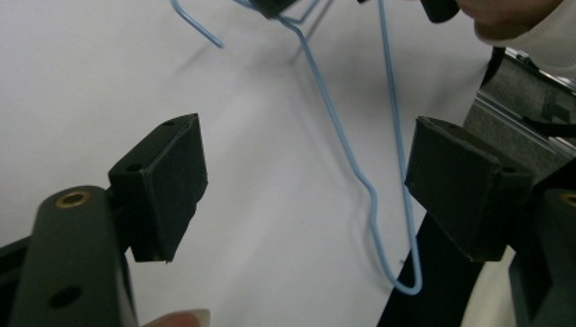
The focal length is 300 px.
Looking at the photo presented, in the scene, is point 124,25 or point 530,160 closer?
point 124,25

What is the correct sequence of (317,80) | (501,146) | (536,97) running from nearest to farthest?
(317,80), (501,146), (536,97)

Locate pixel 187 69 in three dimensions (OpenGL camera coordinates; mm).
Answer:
(-83, 78, -250)

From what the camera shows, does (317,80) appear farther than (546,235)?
Yes

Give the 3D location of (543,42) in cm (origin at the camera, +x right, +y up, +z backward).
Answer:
(18.0, 8.5, -21.1)

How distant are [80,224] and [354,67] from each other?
10.51 inches

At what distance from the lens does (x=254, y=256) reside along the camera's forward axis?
19.8cm

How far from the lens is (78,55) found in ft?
0.774

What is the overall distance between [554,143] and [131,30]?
1472mm

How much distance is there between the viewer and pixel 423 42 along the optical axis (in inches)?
12.54

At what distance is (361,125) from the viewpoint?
25.9 cm

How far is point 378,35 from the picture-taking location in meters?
0.310

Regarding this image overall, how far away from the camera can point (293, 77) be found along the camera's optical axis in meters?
0.267

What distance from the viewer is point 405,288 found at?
0.205 meters

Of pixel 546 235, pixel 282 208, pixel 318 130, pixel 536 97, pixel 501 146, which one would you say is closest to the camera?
pixel 546 235

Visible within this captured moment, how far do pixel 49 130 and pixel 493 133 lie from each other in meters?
1.294

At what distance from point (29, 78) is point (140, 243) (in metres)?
0.221

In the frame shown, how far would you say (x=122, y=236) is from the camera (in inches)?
3.05

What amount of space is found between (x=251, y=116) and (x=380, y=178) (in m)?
0.113

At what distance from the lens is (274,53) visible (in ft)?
0.899

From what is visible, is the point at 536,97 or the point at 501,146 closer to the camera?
the point at 501,146

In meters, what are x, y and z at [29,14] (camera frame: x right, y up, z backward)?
(-0.207, 0.119, -0.243)

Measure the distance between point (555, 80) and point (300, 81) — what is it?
1557 mm
